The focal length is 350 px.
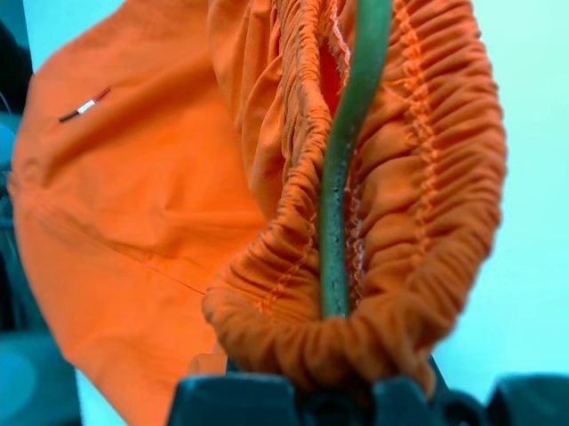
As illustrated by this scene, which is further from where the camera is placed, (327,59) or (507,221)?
(507,221)

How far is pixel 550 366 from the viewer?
0.529ft

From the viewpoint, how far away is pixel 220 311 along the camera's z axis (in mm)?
80

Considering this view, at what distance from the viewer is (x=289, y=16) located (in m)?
0.136

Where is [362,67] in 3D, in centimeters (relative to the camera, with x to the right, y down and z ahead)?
(2.0, -3.5, 8.7)

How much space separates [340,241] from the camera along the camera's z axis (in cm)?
9.1

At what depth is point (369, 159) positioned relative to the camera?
89 mm

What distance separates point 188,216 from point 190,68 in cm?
8.8

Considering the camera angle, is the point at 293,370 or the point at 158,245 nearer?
the point at 293,370

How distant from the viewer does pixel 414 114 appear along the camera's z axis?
8.4cm

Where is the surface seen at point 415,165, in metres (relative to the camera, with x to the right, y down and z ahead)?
(0.032, -0.010, 0.082)

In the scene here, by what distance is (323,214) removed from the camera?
3.66 inches

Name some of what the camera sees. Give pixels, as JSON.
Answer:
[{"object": "green wire", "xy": [343, 178]}]

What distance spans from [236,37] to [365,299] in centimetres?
14.9

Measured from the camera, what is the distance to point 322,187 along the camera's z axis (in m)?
0.095

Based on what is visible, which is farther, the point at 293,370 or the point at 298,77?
the point at 298,77

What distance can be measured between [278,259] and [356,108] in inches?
1.71
